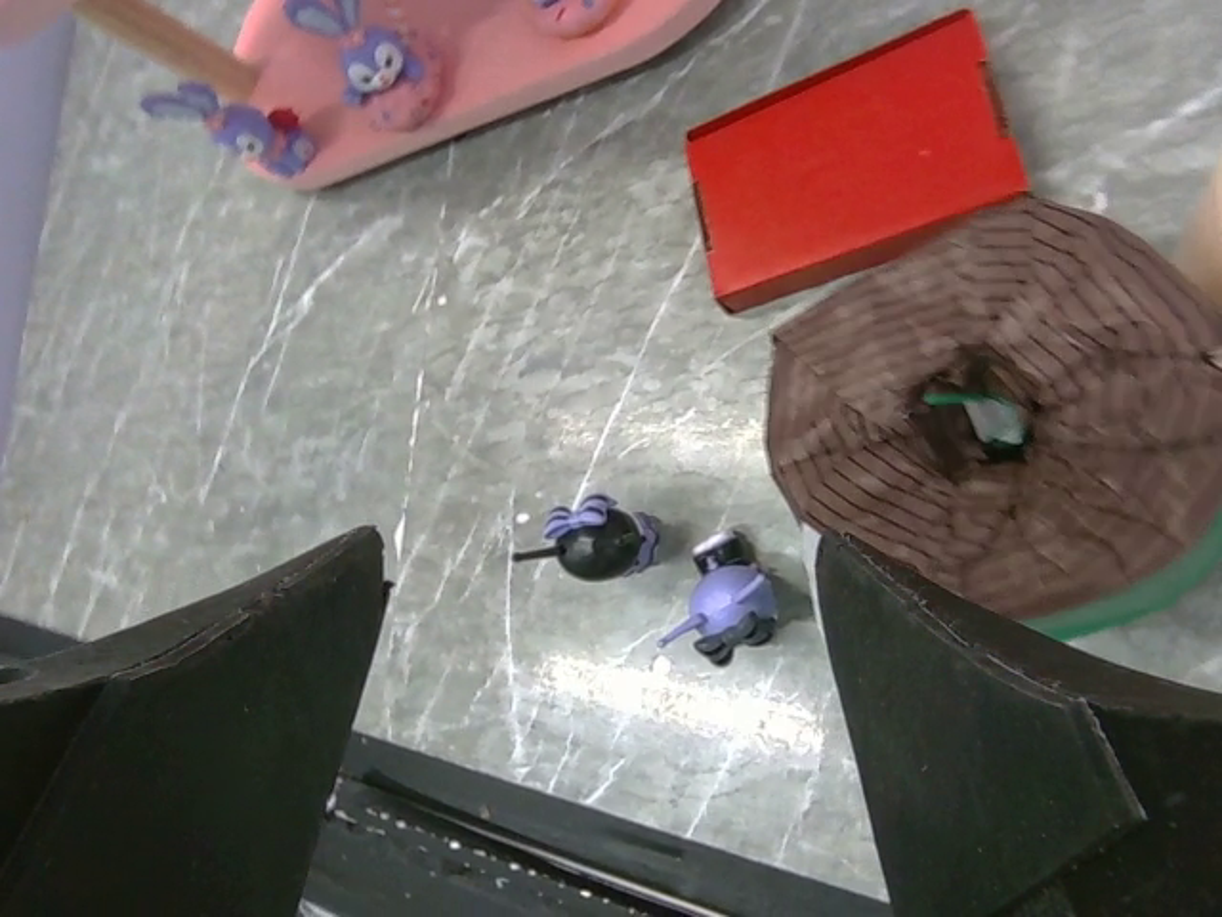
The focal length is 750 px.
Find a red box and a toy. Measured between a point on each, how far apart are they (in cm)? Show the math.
Red box: pixel (846, 167), depth ≈ 30.9 cm
Toy: pixel (732, 606), depth ≈ 29.7 cm
Difference across the image ≈ 18.6 cm
Depth difference = 30.9 − 29.7 = 1.2 cm
Distance = √(difference across the image² + depth difference²) = √(18.6² + 1.2²) = 18.6 cm
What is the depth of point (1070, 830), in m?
0.06
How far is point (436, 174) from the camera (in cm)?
45.8
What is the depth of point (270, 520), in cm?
49.3
